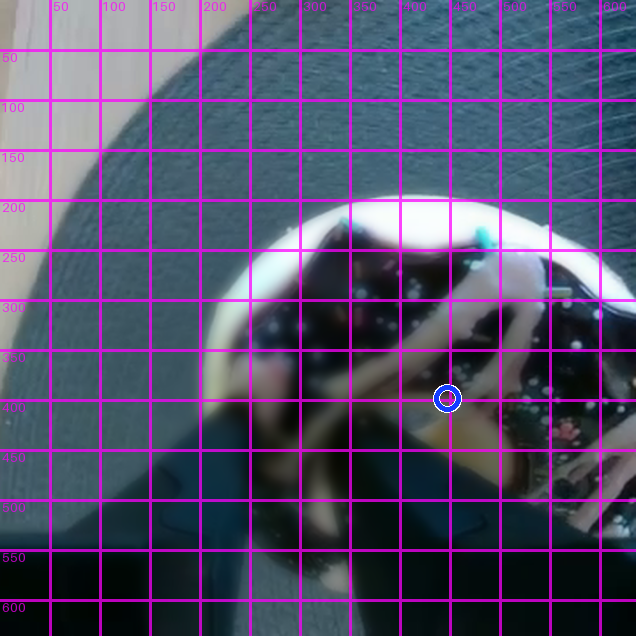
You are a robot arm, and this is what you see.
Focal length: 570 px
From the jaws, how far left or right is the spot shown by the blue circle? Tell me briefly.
0.9 inches to the right, approximately.
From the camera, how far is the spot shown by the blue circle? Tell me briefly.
Estimated at 3.4 inches.
